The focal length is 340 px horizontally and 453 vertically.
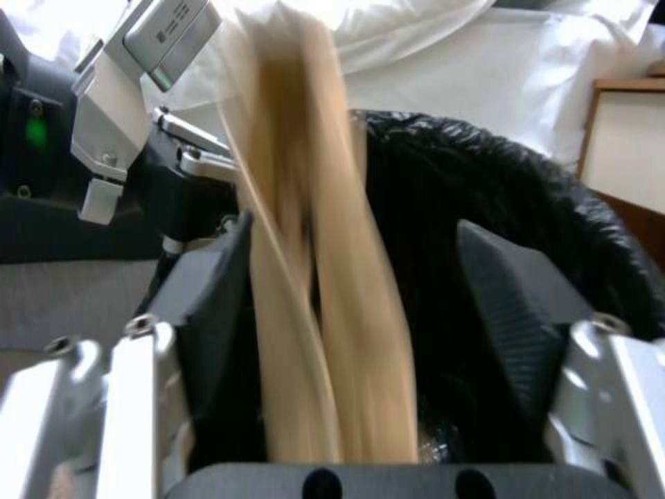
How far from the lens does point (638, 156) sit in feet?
1.930

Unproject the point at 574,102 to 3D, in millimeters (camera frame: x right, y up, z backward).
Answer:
(470, 213, -645)

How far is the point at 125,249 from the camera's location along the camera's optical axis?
1.801 ft

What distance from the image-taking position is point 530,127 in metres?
0.638

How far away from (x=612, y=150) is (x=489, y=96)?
25.9 cm

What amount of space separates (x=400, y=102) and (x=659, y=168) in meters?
0.439

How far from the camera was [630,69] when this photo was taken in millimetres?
654

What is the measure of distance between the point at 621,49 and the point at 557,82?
13.6 centimetres

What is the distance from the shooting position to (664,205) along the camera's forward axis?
0.551 m

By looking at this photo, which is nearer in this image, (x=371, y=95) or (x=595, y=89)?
(x=371, y=95)

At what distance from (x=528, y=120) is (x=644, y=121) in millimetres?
178

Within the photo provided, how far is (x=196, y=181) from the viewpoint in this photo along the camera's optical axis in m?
0.189

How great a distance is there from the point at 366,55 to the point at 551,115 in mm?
390

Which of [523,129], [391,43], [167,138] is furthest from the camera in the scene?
[523,129]

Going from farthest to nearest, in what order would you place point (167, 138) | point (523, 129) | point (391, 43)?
point (523, 129) > point (391, 43) > point (167, 138)

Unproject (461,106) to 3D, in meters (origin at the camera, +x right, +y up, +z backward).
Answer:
(0.229, 0.190, -0.595)

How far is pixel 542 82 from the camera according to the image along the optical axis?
2.065 feet

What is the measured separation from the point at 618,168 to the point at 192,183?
0.760 metres

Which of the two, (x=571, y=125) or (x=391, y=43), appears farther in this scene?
(x=571, y=125)

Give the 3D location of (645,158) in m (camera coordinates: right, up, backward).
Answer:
(0.543, 0.118, -0.577)

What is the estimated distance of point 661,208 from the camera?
55.5cm

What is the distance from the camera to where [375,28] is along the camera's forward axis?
50.5cm
